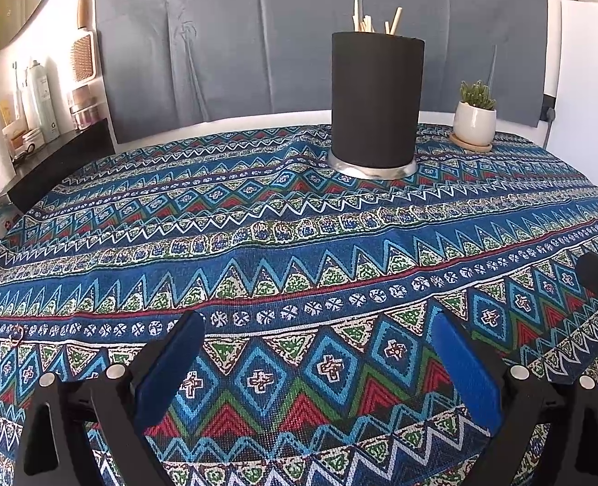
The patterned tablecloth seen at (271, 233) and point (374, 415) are 16 centimetres apart.
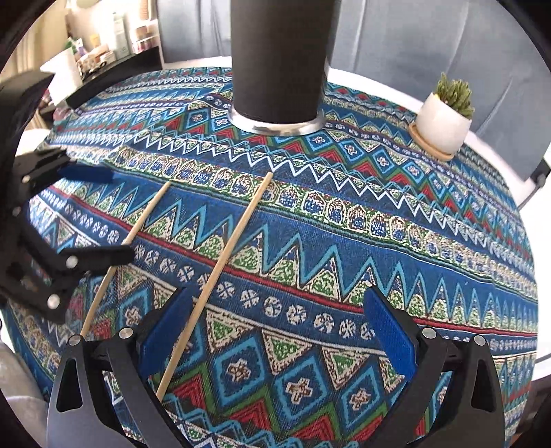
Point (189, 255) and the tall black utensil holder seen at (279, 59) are 17 centimetres apart.
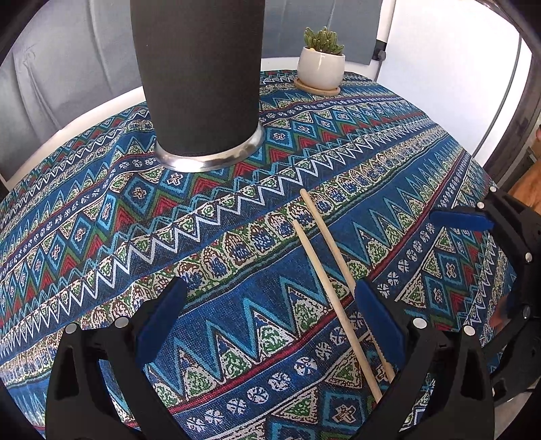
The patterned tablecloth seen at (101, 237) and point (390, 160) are 29 centimetres apart.
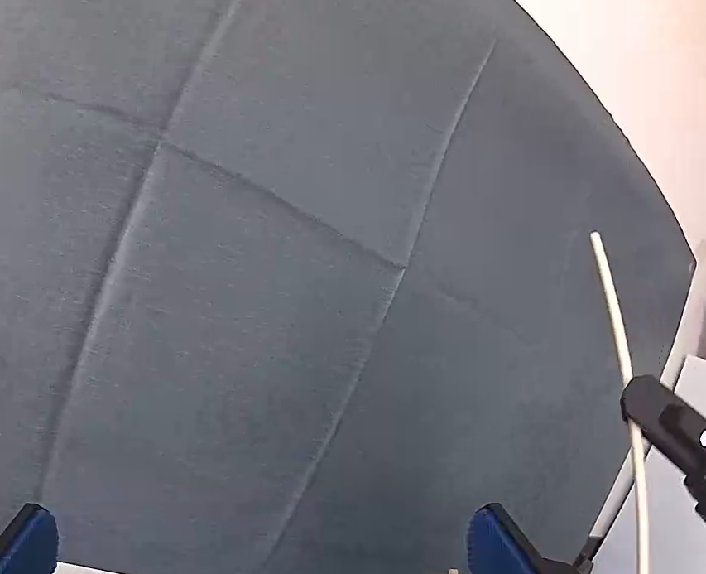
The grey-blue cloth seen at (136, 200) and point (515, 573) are 28 centimetres apart.
